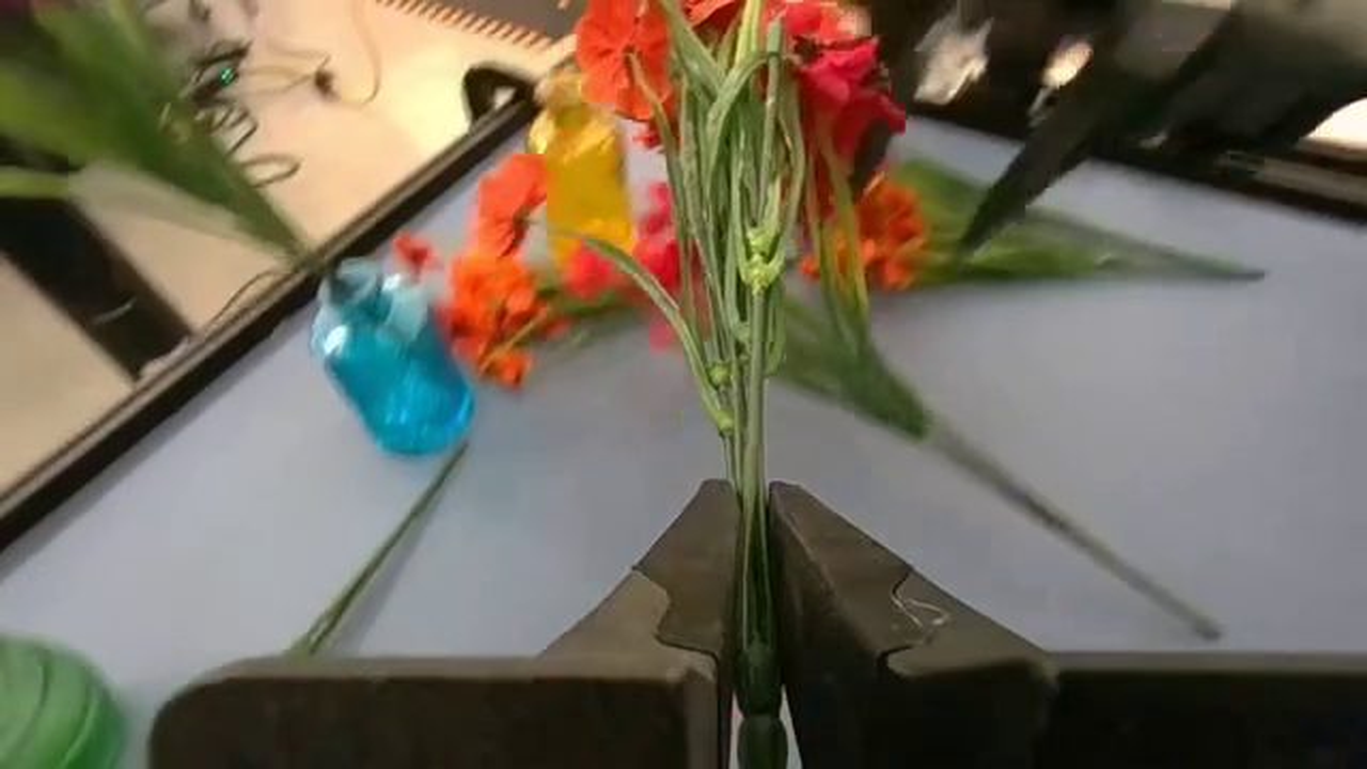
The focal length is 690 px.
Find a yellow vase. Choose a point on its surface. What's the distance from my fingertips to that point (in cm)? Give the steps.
Where the fingertips would meet: at (753, 511), depth ≈ 11.0 cm
Yellow vase: at (577, 137), depth ≈ 41.7 cm
Ahead = object depth − fingertip depth = 41.7 − 11.0 = 30.7 cm
Right of the fingertips ≈ -7.8 cm
Down from the fingertips ≈ -17.2 cm
Straight-line distance = √(ahead² + right² + down²) = √(30.7² + (-7.8)² + (-17.2)²) = 36.0 cm
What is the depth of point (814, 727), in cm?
7.5
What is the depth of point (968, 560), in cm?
34.6
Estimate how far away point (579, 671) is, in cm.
3.5
